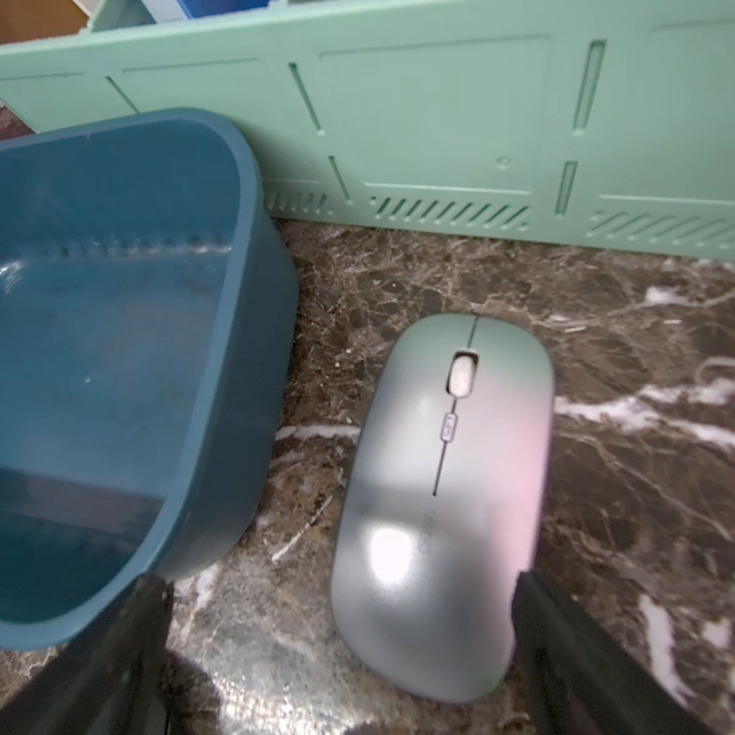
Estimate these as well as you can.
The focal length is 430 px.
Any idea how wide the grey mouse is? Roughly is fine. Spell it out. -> Fifty-six millimetres.
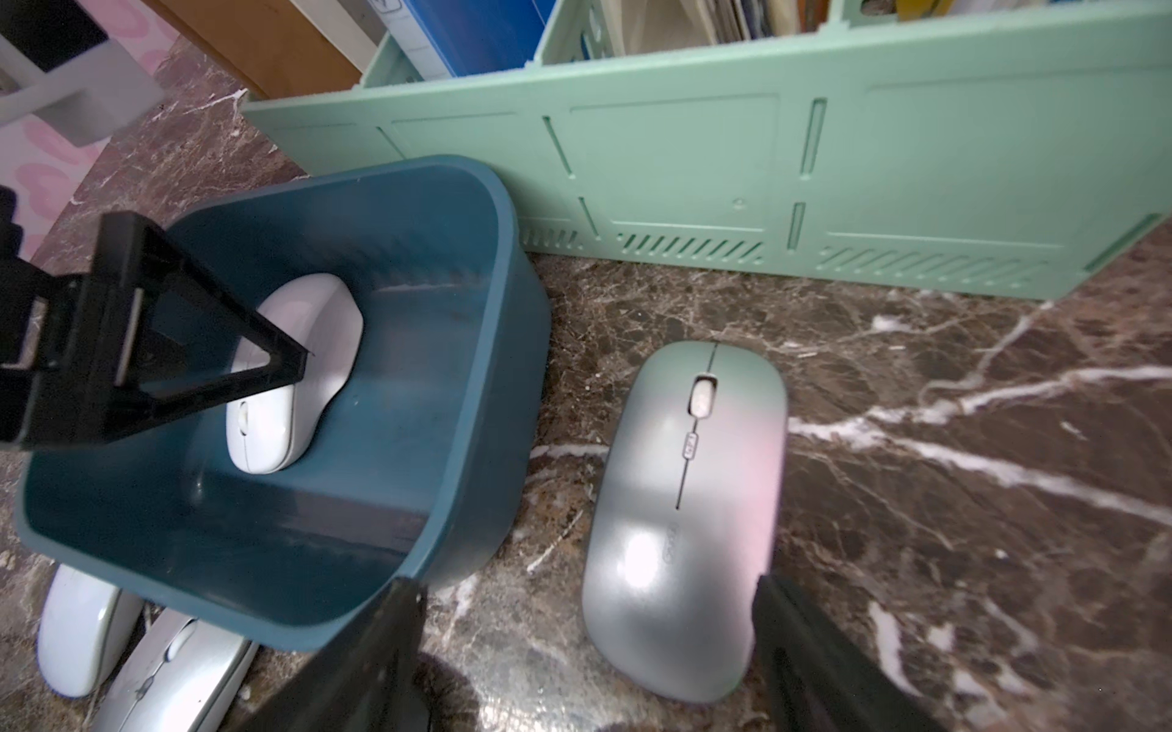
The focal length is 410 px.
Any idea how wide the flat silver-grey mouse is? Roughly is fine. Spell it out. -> Fifty-six millimetres.
